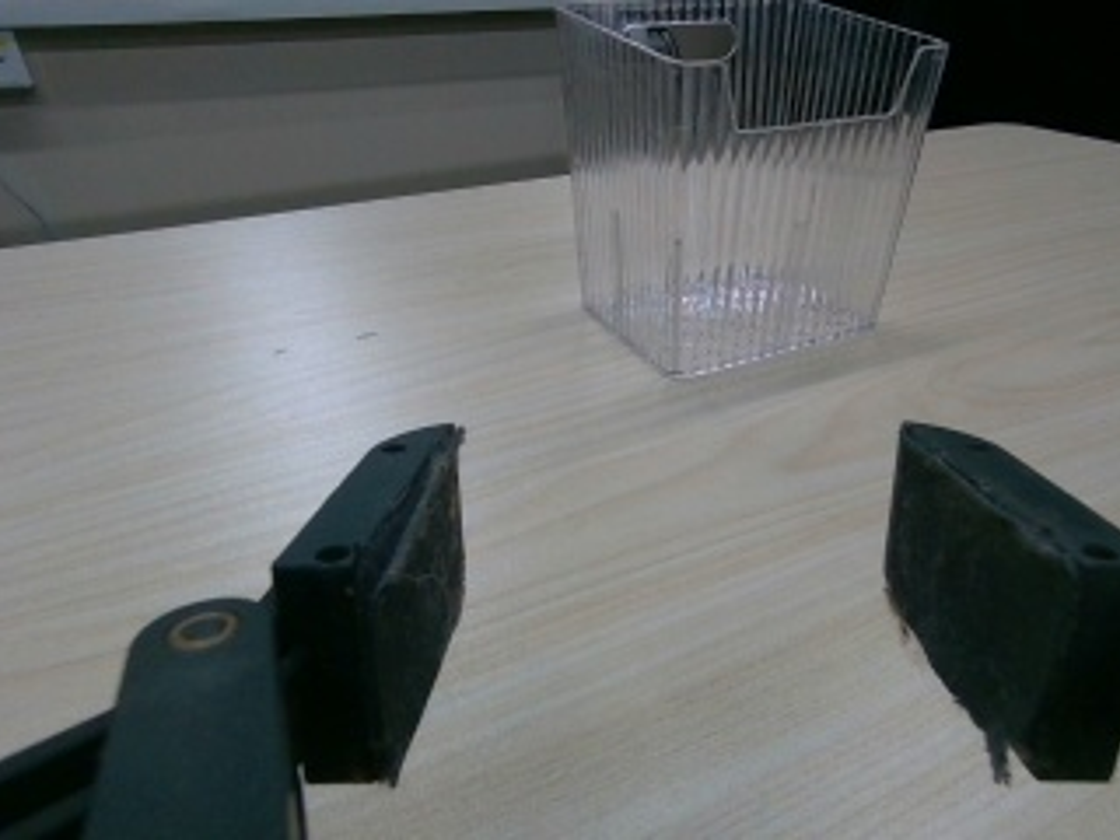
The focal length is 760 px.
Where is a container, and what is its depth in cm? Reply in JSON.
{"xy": [747, 218], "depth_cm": 24.6}
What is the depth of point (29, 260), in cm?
38.3
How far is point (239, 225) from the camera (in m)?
0.436
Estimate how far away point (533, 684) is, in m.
0.160
